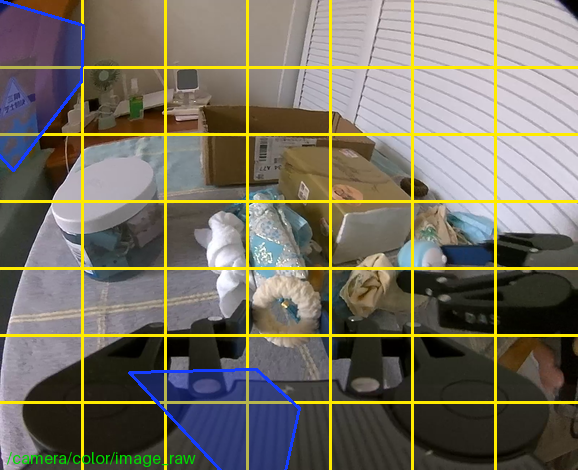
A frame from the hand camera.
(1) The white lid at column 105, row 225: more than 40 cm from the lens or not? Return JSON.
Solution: {"answer": false}
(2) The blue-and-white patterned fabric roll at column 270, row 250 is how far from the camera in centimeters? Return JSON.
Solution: {"answer_cm": 19.0}
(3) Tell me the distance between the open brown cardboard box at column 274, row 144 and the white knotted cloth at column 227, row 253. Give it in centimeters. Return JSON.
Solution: {"answer_cm": 15.7}
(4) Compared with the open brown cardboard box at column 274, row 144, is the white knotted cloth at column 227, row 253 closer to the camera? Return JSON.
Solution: {"answer": true}
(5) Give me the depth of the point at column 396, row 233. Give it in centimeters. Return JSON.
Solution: {"answer_cm": 24.9}
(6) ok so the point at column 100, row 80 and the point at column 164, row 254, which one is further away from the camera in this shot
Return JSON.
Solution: {"answer": "point at column 100, row 80"}
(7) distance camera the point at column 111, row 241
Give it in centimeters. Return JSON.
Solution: {"answer_cm": 17.5}
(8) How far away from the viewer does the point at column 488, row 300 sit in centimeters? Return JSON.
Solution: {"answer_cm": 11.2}
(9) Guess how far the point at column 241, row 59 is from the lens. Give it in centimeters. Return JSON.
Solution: {"answer_cm": 79.9}
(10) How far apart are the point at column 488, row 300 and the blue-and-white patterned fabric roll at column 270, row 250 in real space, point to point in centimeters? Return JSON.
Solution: {"answer_cm": 14.4}
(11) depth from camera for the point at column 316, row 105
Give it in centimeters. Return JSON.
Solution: {"answer_cm": 80.8}
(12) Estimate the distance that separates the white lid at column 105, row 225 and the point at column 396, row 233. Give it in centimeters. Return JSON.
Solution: {"answer_cm": 25.2}
